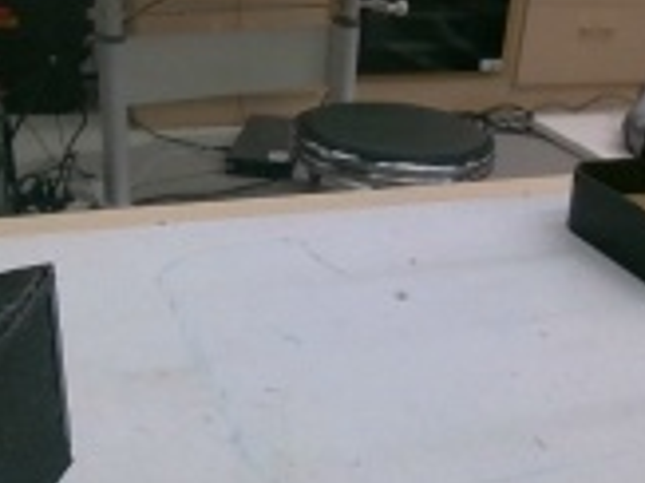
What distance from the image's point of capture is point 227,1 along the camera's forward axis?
8.165ft

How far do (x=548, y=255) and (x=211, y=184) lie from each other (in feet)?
6.250

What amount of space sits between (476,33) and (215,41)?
1301 mm

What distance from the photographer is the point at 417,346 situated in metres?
0.324

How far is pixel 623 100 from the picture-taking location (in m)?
3.180

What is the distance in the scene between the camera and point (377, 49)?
2912 mm

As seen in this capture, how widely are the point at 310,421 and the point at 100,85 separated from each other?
1.678 m

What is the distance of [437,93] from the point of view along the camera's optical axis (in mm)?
3007

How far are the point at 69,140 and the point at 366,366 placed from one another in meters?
2.369

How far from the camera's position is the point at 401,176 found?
128.0cm

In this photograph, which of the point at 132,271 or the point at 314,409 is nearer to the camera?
the point at 314,409

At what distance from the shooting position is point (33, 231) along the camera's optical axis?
0.421m

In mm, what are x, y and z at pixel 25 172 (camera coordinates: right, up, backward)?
(-799, 185, -2304)

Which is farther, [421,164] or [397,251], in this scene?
[421,164]

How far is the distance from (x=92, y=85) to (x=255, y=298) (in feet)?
8.012

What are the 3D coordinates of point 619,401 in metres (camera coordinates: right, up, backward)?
(0.103, -0.056, -0.297)

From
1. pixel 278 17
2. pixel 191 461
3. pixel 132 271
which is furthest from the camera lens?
pixel 278 17

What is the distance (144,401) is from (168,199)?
1905mm

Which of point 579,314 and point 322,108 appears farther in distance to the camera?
point 322,108

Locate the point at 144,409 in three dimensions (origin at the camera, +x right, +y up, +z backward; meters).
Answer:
(-0.058, -0.055, -0.278)

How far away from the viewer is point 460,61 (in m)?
3.010

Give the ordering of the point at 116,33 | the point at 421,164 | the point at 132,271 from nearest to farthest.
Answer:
1. the point at 132,271
2. the point at 421,164
3. the point at 116,33

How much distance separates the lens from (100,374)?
11.57 inches
